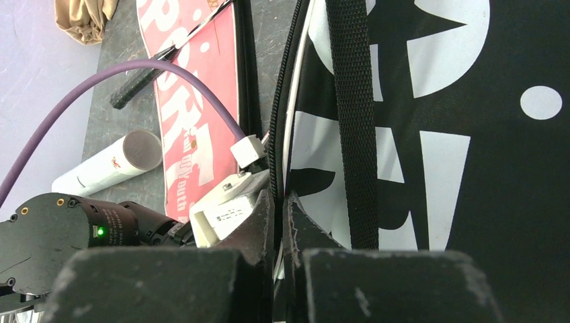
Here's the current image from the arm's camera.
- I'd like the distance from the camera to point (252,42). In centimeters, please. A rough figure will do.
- 36 centimeters
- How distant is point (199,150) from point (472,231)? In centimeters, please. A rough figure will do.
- 31 centimeters
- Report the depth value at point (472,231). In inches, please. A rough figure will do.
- 8 inches
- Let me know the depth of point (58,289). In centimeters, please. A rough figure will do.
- 3 centimeters
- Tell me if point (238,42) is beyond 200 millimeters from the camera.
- yes
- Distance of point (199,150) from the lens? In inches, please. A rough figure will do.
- 15 inches
